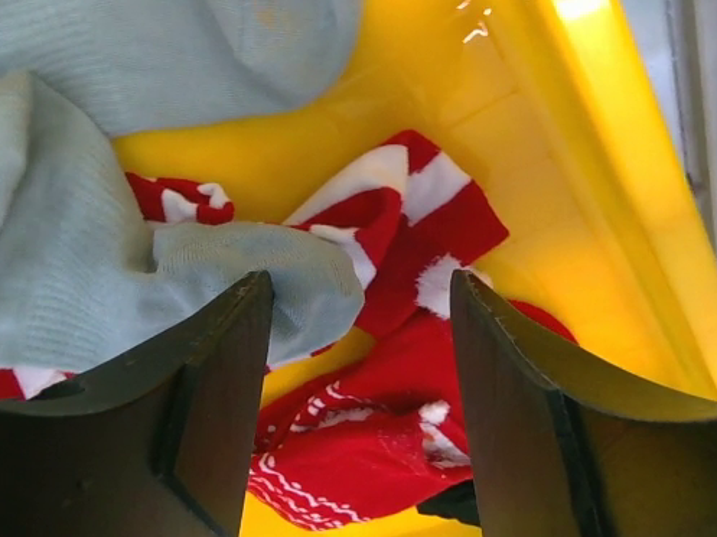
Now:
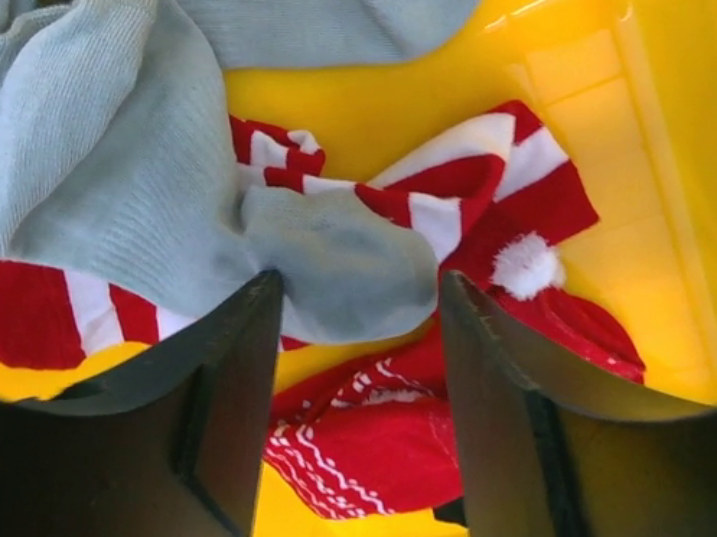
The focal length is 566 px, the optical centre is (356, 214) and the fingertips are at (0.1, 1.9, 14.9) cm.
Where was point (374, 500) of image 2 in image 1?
[347, 511]
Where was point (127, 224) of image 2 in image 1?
[51, 305]
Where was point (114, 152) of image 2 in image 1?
[20, 237]
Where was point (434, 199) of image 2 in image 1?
[338, 239]
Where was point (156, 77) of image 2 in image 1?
[45, 155]
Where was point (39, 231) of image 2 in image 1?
out of view
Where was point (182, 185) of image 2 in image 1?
[88, 248]
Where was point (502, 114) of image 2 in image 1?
[394, 146]
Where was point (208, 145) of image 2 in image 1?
[105, 204]
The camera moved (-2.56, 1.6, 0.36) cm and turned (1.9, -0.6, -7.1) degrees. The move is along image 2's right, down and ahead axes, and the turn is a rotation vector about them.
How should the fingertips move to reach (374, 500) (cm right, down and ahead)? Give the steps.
Same point in image 1: (347, 511)
Lens distortion: small
Without the rotation = (347, 511) rotated by (-1.9, 0.6, 7.1) degrees = (314, 532)
Parallax in x = 314 - 374 = -60 px
Pixels from centre = 314 - 356 = -42 px
Depth = (focal length · move right - pixels from centre · move ahead) / parallax = (566 · (-2.56) - (-42) · 0.36) / (-60) = (-1448.96 - (-15.12)) / (-60) = -1433.84 / (-60) = 23.9 cm
Right of the camera = (x - centre x) · depth / focal length = (374 - 356) · 23.9 / 566 = 0.8 cm
Down from the camera = (y - centre y) · depth / focal length = (500 - 214) · 23.9 / 566 = 12.1 cm
From the fingertips = (right, down, depth) - fingertips = (0.8, 12.1, 23.9) - (0.1, 1.9, 14.9) = (0.7, 10.2, 9.0) cm
Would closing now pinch that exact spot? no
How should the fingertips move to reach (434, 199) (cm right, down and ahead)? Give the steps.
Same point in image 1: (338, 239)
Lens distortion: small
Without the rotation = (338, 239) rotated by (-1.9, 0.6, 7.1) degrees = (340, 256)
Parallax in x = 340 - 434 = -94 px
Pixels from centre = 340 - 356 = -16 px
Depth = (focal length · move right - pixels from centre · move ahead) / parallax = (566 · (-2.56) - (-16) · 0.36) / (-94) = (-1448.96 - (-5.76)) / (-94) = -1443.2 / (-94) = 15.4 cm
Right of the camera = (x - centre x) · depth / focal length = (434 - 356) · 15.4 / 566 = 2.1 cm
Down from the camera = (y - centre y) · depth / focal length = (199 - 214) · 15.4 / 566 = -0.4 cm
From the fingertips = (right, down, depth) - fingertips = (2.1, -0.4, 15.4) - (0.1, 1.9, 14.9) = (2.0, -2.3, 0.5) cm
Would closing now pinch that exact spot? no
